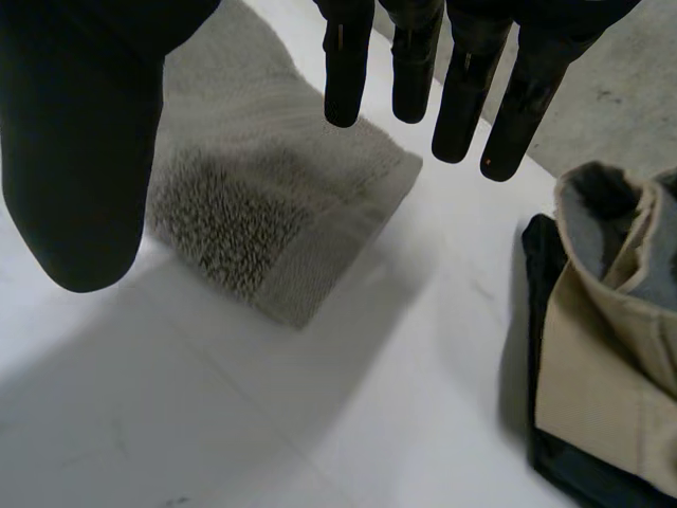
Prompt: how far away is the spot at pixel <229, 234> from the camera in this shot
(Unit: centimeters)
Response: 17.4cm.

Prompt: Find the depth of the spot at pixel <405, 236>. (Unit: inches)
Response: 9.8in.

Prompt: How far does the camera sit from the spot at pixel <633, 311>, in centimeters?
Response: 15.5cm.

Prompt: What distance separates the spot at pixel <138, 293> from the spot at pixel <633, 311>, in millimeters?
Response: 179mm.

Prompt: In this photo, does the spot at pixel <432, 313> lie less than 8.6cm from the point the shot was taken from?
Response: No.

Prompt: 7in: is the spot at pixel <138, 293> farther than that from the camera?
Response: No.

